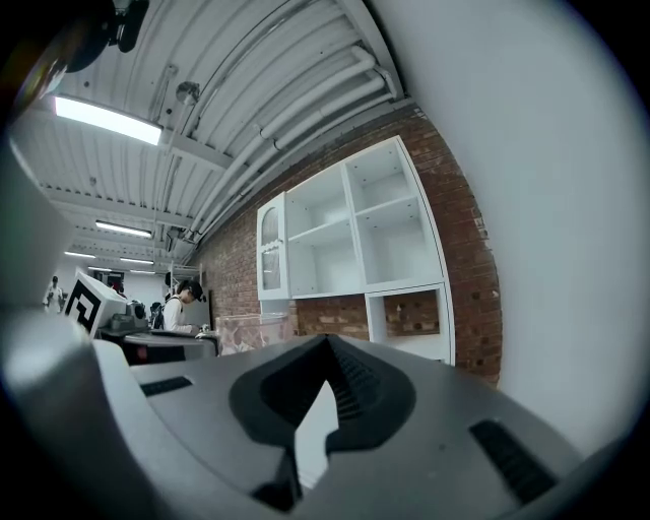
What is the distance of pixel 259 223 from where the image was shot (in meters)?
1.035

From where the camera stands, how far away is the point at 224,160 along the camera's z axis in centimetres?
148.9

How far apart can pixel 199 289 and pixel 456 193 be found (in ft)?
7.770

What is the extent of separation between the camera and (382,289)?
54.3 centimetres

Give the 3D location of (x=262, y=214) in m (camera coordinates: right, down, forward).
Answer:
(-0.459, -0.317, 1.028)

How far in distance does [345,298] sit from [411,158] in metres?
0.998

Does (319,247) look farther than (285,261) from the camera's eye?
Yes

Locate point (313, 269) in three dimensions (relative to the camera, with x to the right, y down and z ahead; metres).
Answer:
(-0.089, 0.070, 1.005)

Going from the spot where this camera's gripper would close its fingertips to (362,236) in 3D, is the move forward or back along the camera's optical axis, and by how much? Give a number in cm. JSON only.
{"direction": "forward", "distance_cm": 54.3}

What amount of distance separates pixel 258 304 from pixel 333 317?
923 mm

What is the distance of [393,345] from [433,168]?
99.8 centimetres

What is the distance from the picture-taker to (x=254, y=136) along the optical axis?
1.373m

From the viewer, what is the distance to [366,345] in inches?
3.66

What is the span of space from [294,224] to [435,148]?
3.377 ft

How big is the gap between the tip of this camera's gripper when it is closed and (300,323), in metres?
1.170

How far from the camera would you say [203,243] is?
3.195m

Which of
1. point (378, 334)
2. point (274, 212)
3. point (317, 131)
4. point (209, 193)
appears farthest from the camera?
point (209, 193)

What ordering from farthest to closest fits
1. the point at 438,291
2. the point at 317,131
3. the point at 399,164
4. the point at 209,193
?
the point at 209,193
the point at 317,131
the point at 399,164
the point at 438,291

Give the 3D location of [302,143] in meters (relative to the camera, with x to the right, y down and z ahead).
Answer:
(-0.223, -1.046, 1.192)

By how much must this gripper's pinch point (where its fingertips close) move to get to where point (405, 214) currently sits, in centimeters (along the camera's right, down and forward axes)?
(37.2, -25.8, 54.4)

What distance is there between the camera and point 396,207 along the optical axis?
58.3cm

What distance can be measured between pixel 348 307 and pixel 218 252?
2.537m

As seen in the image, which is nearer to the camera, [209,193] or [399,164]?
[399,164]

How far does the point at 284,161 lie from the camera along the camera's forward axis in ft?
4.973

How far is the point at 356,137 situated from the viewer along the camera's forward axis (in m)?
1.062

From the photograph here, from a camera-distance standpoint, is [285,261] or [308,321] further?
[308,321]

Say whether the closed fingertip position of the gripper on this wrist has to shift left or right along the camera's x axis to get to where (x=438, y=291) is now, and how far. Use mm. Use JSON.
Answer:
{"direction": "right", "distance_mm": 434}
